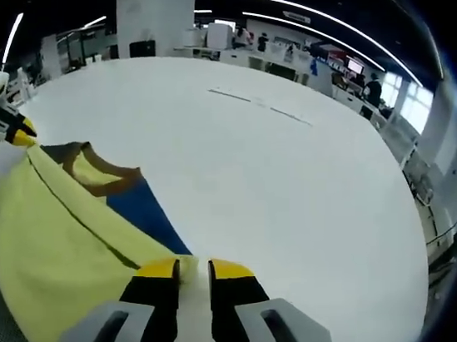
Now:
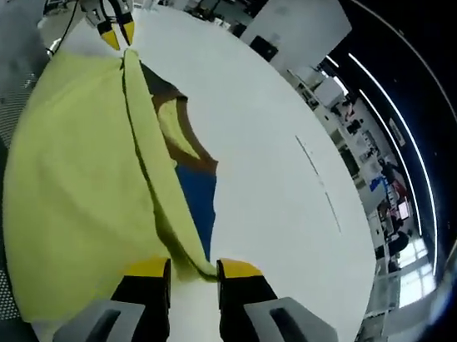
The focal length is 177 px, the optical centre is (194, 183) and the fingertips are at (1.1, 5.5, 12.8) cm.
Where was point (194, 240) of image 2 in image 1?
[156, 250]
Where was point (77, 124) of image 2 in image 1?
[24, 229]
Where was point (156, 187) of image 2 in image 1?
[97, 231]
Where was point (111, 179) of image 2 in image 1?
[66, 249]
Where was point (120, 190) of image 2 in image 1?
[76, 252]
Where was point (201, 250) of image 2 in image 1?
[168, 253]
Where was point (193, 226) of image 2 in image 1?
[149, 238]
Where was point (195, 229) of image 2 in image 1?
[152, 239]
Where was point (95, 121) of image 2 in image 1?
[34, 217]
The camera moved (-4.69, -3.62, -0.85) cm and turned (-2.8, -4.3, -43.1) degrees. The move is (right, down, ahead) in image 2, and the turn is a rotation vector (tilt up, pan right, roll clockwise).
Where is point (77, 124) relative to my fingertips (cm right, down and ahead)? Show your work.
In image 1: (24, 229)
Lens distortion: too large to triangulate
Estimated depth ≈ 15.3 cm
Right of the camera ≈ -12.7 cm
Down from the camera ≈ -6.4 cm
From the fingertips = (right, down, depth) - fingertips = (-12.7, -6.4, 15.3) - (1.1, 5.5, 12.8) = (-13.8, -11.9, 2.5) cm
Between the fingers? no
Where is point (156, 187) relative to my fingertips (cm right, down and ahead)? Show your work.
In image 1: (97, 231)
Lens distortion: too large to triangulate
Estimated depth ≈ 16.2 cm
Right of the camera = (x - centre x) × depth / focal length = (156 - 194) × 16.2 / 177 = -3.5 cm
Down from the camera = (y - centre y) × depth / focal length = (187 - 183) × 16.2 / 177 = 0.4 cm
From the fingertips = (right, down, depth) - fingertips = (-3.5, 0.4, 16.2) - (1.1, 5.5, 12.8) = (-4.6, -5.1, 3.4) cm
Between the fingers? no
